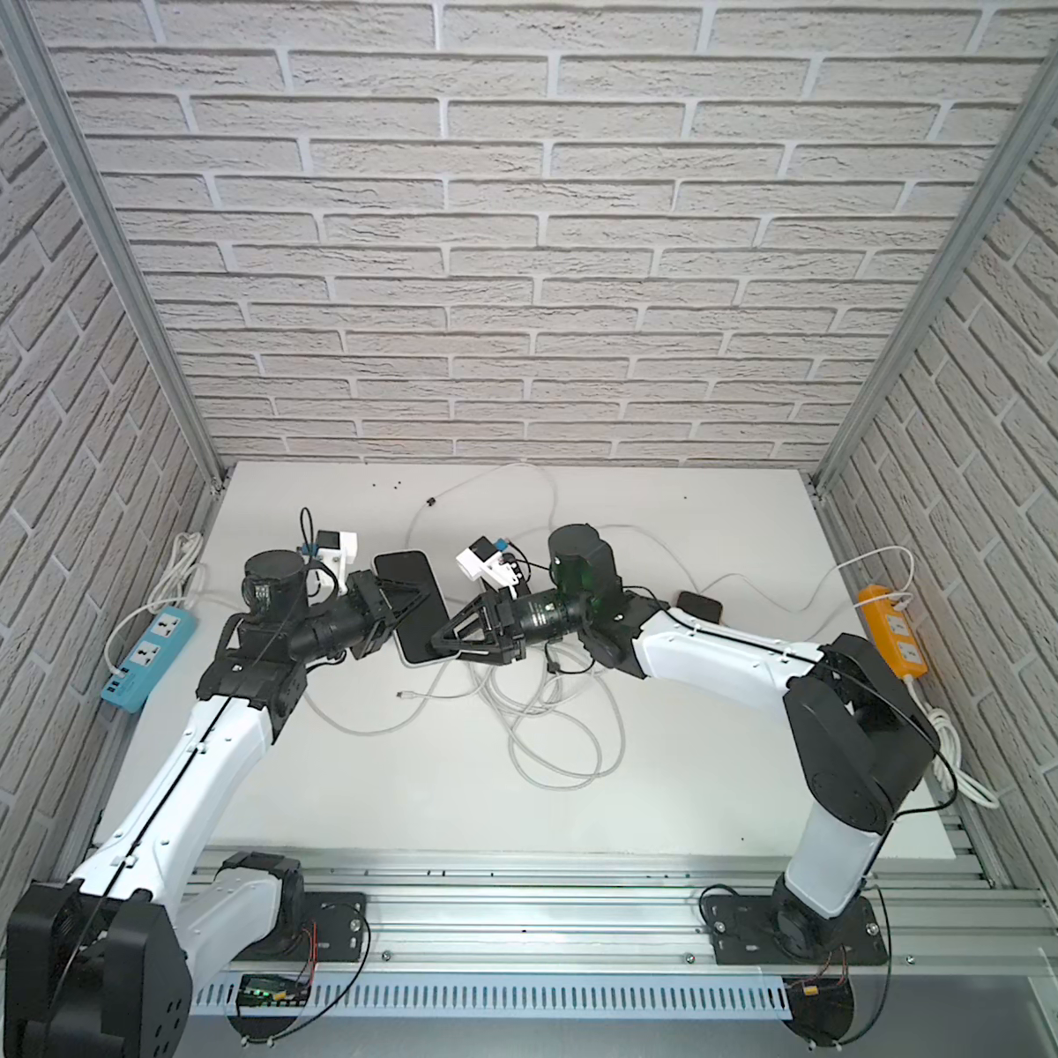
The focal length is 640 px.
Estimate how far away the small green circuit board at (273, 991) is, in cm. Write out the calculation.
Edges: (237, 991), (309, 991)
True size ≈ 8.6 cm
Size in pixels = 309 − 237 = 72 px
Depth = focal length × true size ÷ size in pixels = 640 × 8.6 ÷ 72 = 76.4 cm
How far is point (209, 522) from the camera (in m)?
1.205
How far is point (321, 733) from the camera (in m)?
0.910
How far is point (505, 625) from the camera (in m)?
0.698
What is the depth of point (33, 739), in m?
0.775
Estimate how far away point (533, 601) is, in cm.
73.0
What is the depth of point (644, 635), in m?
0.643
